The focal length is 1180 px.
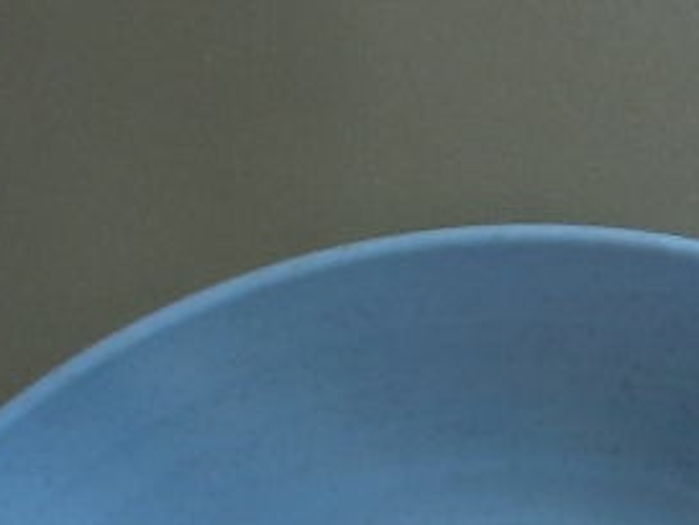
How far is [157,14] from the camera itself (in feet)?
0.699

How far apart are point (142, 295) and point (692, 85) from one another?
0.098m

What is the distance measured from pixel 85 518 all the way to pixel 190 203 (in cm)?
5.7

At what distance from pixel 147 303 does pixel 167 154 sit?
2.6 centimetres

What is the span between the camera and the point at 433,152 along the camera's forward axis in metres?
0.199

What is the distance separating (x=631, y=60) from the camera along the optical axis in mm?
199

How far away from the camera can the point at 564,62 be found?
200mm

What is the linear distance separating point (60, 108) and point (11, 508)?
2.94 inches

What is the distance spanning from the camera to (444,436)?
0.174m

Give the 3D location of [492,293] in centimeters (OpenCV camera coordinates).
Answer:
(2.0, 0.4, 16.5)

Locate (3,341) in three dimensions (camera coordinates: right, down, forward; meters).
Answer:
(-0.057, 0.013, 0.200)

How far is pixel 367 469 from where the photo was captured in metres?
0.176

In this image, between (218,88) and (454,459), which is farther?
(218,88)

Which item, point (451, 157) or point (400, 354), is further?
point (451, 157)

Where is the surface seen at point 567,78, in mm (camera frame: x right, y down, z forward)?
(37, -31, 200)

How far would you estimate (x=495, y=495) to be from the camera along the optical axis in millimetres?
175

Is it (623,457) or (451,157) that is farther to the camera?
(451,157)

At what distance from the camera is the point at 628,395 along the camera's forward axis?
0.552ft

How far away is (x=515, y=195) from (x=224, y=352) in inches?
2.29

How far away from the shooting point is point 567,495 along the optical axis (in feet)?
0.570
